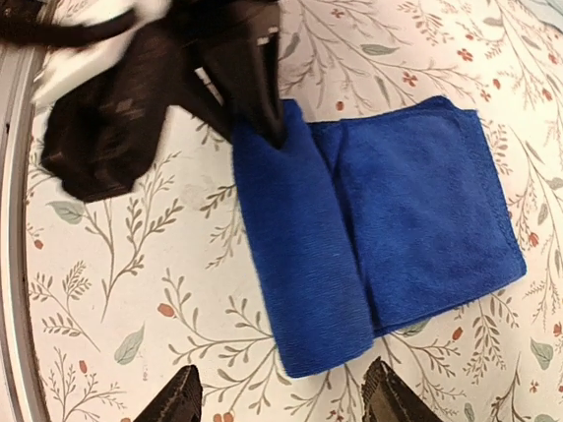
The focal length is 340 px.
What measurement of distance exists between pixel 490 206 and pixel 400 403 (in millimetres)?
184

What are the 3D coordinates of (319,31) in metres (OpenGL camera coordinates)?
(0.031, 0.147, -0.247)

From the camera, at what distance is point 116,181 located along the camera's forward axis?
73 millimetres

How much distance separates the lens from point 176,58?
0.284 ft

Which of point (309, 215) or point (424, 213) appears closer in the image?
point (309, 215)

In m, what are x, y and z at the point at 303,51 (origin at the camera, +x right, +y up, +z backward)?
(0.017, 0.124, -0.240)

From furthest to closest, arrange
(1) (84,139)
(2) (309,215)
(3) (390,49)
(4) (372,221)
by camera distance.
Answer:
(3) (390,49) → (4) (372,221) → (2) (309,215) → (1) (84,139)

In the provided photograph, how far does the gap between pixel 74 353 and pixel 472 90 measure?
0.36m

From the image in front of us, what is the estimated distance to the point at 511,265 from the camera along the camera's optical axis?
184 millimetres

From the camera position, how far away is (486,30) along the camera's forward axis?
0.886ft

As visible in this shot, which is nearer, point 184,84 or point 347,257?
point 184,84

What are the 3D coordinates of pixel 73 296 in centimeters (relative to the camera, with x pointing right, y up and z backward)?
(-13.3, -5.5, -18.1)

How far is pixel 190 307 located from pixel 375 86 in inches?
7.94

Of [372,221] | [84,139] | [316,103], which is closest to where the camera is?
[84,139]

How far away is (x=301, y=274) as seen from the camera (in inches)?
6.10

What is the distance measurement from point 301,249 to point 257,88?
3.04 inches

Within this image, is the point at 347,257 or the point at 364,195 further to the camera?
the point at 364,195

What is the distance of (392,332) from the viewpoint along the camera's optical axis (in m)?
0.19

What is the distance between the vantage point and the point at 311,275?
0.508ft

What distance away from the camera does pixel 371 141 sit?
0.684ft

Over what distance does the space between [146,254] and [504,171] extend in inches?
10.51

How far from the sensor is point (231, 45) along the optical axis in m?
0.12

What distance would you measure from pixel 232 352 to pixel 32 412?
15.4 cm
